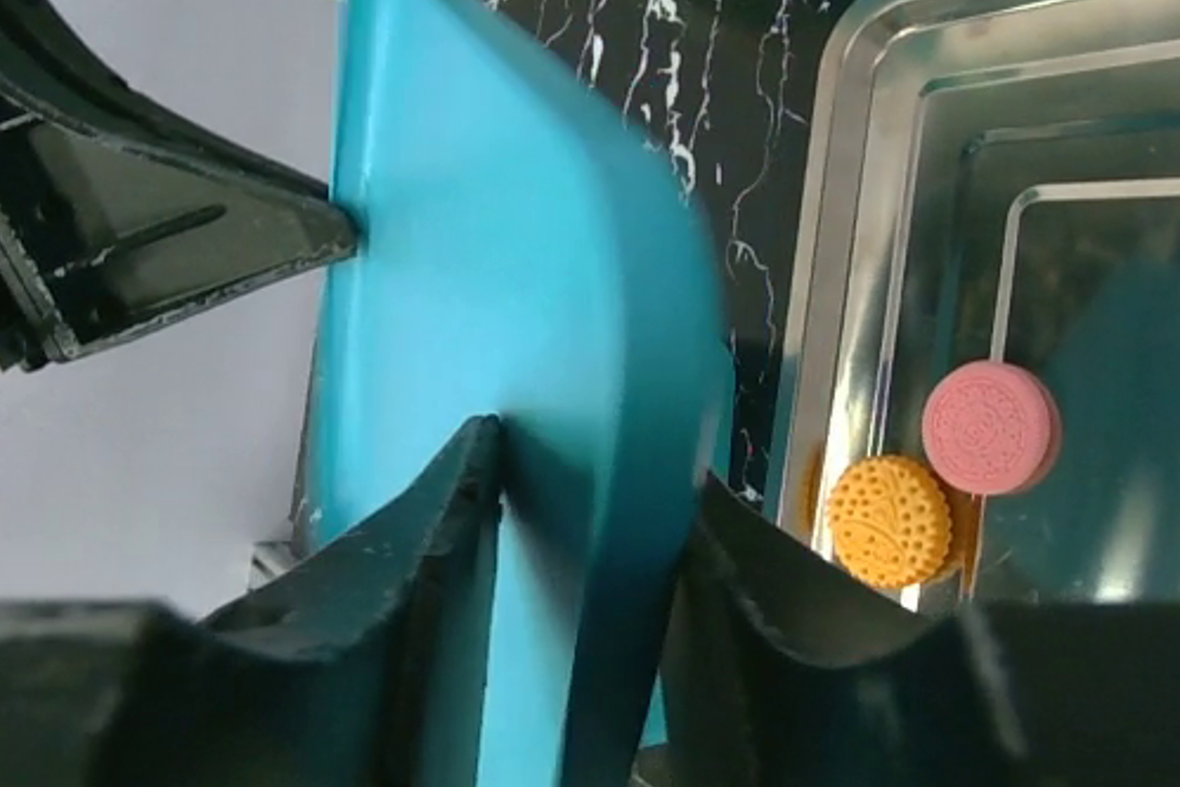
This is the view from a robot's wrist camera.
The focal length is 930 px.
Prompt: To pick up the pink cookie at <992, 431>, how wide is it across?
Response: The real width of the pink cookie at <992, 431> is roughly 1.8 in.

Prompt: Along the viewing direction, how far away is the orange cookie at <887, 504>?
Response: Judging by eye, the orange cookie at <887, 504> is 13.1 in from the camera.

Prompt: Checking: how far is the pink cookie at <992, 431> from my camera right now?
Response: The camera sees the pink cookie at <992, 431> at a depth of 12.2 in.

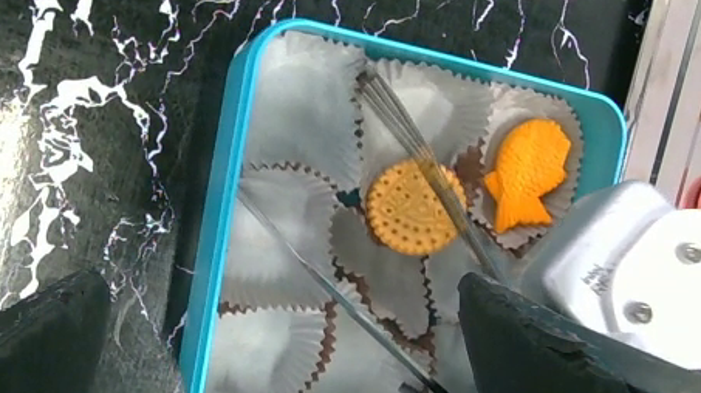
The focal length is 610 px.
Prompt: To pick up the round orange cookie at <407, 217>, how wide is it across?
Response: The real width of the round orange cookie at <407, 217> is roughly 1.4 in.

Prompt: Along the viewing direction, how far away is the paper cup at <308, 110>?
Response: Judging by eye, the paper cup at <308, 110> is 11.1 in from the camera.

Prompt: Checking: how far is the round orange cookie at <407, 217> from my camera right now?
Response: The camera sees the round orange cookie at <407, 217> at a depth of 11.5 in.

